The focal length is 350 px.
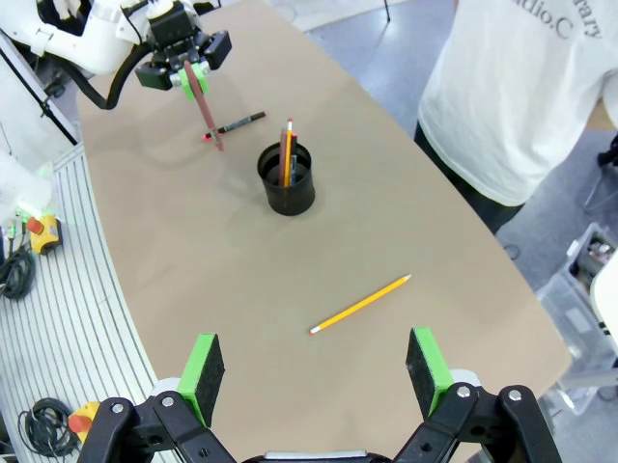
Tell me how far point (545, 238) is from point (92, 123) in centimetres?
185.8

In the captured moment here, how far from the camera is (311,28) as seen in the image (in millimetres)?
2174

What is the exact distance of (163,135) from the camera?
0.68m

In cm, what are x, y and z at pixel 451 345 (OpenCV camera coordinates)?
(21.6, 16.2, 49.1)

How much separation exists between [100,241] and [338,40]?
2.04 metres

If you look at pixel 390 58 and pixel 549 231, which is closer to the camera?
pixel 549 231

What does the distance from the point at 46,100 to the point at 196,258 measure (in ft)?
3.20

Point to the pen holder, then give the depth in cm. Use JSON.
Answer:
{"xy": [289, 201], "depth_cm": 54.7}

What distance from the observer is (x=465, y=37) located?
0.51 m

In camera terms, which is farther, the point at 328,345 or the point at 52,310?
the point at 52,310

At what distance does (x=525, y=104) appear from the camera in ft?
1.59

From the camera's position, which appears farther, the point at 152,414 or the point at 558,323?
the point at 558,323

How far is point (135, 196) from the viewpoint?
63.0 centimetres

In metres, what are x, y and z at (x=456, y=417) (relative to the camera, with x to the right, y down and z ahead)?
(0.040, 0.049, 0.083)

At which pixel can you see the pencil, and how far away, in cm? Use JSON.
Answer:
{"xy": [359, 305], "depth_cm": 51.9}

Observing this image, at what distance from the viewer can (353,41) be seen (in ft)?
6.86

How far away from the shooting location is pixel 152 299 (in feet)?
1.81

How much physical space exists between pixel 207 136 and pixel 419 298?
49.6 centimetres

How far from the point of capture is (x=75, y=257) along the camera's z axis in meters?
0.74
